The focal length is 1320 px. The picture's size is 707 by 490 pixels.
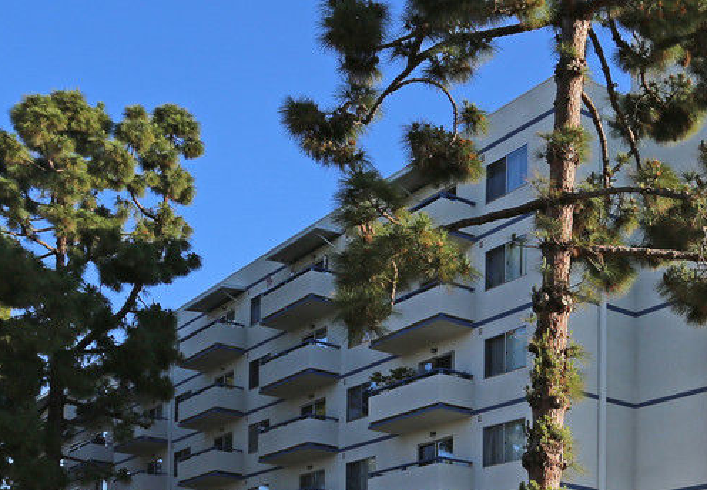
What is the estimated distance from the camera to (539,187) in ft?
60.4

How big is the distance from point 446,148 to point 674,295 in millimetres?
3917

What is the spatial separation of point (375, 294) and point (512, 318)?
1992 cm

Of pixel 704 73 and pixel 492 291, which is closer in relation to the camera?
pixel 704 73

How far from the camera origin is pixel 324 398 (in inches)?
1869

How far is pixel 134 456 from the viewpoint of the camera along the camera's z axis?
64.1 m

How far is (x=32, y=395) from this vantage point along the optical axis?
4118cm

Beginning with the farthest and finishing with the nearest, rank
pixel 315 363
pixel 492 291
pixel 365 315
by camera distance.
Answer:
1. pixel 315 363
2. pixel 492 291
3. pixel 365 315

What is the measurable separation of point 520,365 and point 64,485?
14747 millimetres

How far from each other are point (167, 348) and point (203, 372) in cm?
1641

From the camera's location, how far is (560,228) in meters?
18.4

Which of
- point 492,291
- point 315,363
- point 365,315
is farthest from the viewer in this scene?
point 315,363

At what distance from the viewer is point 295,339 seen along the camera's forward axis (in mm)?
50155

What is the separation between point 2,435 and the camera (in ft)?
130

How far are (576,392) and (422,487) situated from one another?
791 inches

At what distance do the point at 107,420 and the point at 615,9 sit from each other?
3441cm

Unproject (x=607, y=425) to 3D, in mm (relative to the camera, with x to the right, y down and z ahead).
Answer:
(6848, 4851, 34841)

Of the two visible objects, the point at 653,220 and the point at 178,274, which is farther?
the point at 178,274

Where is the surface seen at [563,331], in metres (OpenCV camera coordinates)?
(2.95, 1.21, 18.30)

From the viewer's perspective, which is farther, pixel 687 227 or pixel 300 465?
pixel 300 465

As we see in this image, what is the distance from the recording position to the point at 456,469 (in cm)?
3694

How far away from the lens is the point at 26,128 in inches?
1699

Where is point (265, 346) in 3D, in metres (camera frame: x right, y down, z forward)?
(-3.45, 4.06, 52.71)
